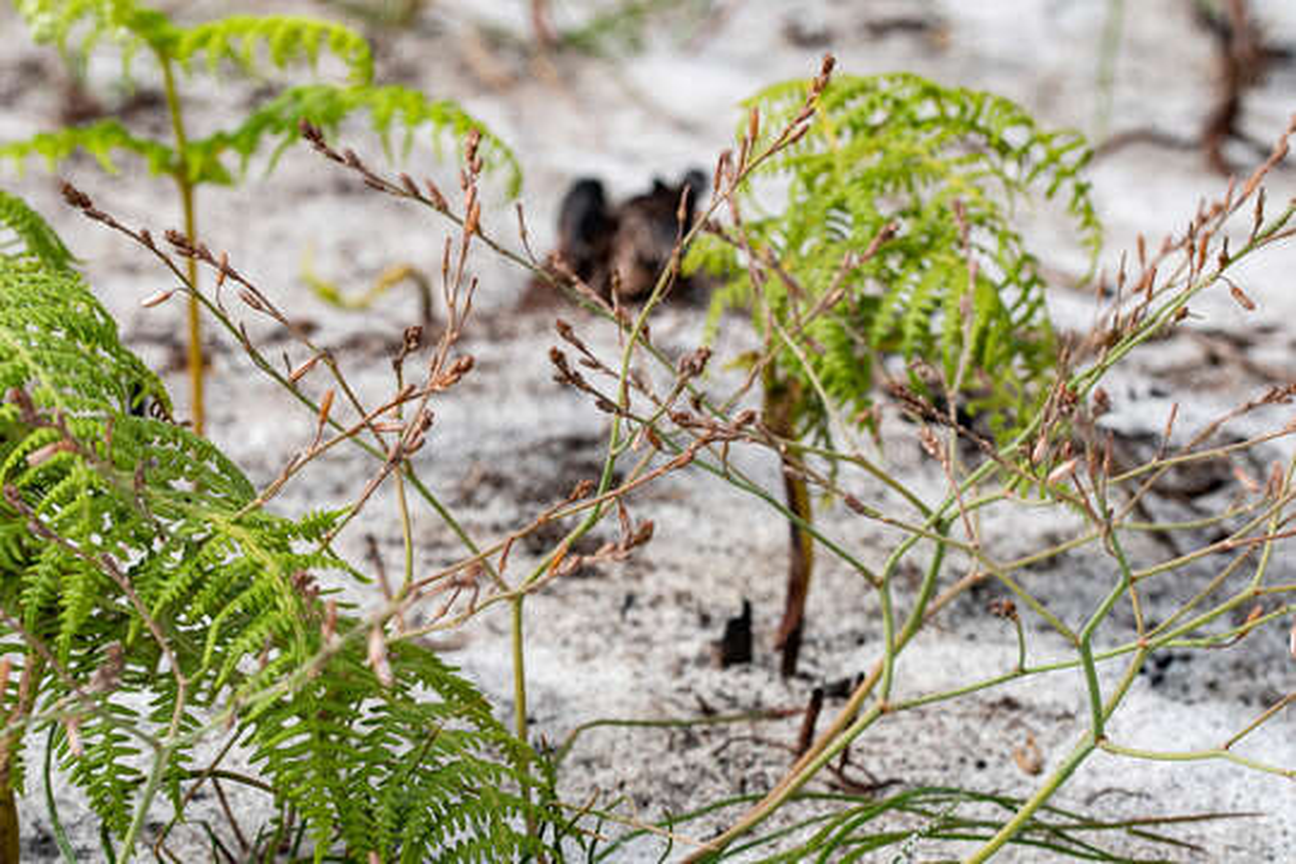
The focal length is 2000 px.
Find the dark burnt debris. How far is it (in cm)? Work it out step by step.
Pixel: (625, 234)
Opposite edges: (562, 260), (704, 190)
Size in pixels = √((704 − 562)² + (260 − 190)²) = 158 px
Actual size ≈ 10.9 cm
Depth = focal length × actual size ÷ size in pixels = 2000 × 10.9 ÷ 158 = 138.0 cm
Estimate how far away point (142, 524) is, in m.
0.745
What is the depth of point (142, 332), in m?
1.314
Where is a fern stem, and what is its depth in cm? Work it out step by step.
Pixel: (193, 236)
Opposite edges: (169, 58), (202, 433)
Size in pixels = √((202 − 169)² + (433 − 58)²) = 376 px
Actual size ≈ 20.3 cm
Depth = focal length × actual size ÷ size in pixels = 2000 × 20.3 ÷ 376 = 108.0 cm
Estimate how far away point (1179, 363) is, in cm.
130.7
